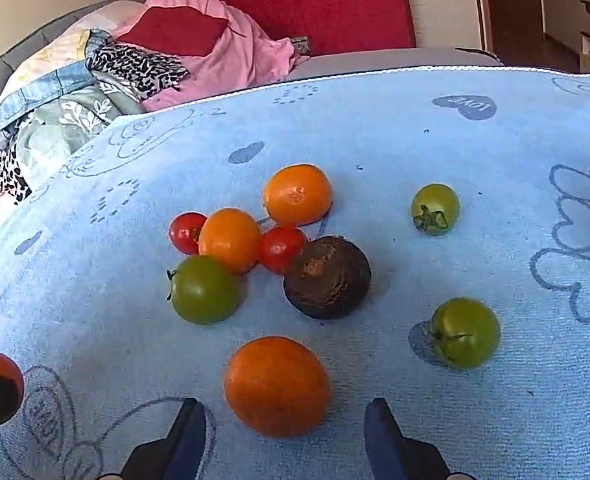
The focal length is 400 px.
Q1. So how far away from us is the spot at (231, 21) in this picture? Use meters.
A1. approx. 1.83 m

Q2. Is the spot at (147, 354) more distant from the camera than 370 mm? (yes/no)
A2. no

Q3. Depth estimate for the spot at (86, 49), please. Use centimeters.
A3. approx. 126 cm

